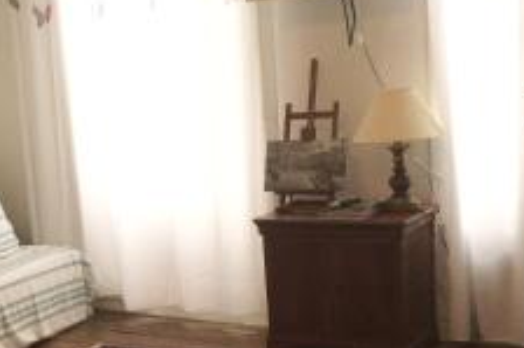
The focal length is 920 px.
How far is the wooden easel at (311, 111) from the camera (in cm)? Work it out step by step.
Edge pixels: (312, 57), (311, 142)
Real span ~ 38.9 cm
Apparent span = sqrt((312 - 311)**2 + (142 - 57)**2) = 85 px
Distance from the camera = focal length * real span / apparent span = 920 * 38.9 / 85 = 421.0 cm
